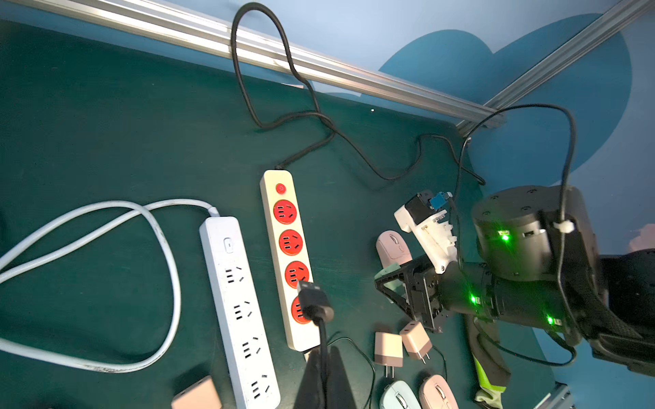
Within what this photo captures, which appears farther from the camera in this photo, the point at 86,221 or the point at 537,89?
the point at 537,89

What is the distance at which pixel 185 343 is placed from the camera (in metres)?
0.27

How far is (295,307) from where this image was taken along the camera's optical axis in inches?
11.93

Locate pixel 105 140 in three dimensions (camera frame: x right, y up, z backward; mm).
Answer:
(-275, 99, -290)

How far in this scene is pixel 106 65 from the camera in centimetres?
31.5

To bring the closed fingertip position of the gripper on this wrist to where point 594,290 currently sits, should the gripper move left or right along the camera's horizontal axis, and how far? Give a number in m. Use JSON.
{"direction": "right", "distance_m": 0.193}

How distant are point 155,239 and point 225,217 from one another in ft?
0.28

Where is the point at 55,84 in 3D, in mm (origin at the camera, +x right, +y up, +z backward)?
(-331, 162, -284)

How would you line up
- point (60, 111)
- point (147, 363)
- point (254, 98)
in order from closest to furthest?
1. point (147, 363)
2. point (60, 111)
3. point (254, 98)

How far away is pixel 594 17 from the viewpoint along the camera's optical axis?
0.46 meters

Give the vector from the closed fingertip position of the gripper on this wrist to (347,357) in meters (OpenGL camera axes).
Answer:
(0.038, -0.142, -0.257)

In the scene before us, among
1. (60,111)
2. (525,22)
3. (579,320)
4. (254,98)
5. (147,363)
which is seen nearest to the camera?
(579,320)

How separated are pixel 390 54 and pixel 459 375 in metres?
0.60

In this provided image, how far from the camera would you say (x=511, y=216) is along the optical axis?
18.8 cm

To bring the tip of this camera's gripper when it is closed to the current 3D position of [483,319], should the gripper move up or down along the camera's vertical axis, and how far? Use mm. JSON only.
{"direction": "down", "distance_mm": 46}

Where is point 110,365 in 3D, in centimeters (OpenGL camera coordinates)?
(-20.9, -13.1, -22.5)

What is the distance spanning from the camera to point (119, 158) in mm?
291

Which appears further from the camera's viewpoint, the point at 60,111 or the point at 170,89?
the point at 170,89

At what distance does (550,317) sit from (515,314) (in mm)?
25

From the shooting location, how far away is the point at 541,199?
19.0 cm

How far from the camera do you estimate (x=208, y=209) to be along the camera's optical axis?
1.006ft

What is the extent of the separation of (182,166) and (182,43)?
153 mm

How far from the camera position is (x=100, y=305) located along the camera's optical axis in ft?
0.81

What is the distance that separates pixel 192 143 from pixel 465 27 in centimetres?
52.5

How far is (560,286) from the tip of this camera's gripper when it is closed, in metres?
0.19

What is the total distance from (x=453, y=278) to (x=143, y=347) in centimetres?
35.2

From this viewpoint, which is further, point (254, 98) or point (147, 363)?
point (254, 98)
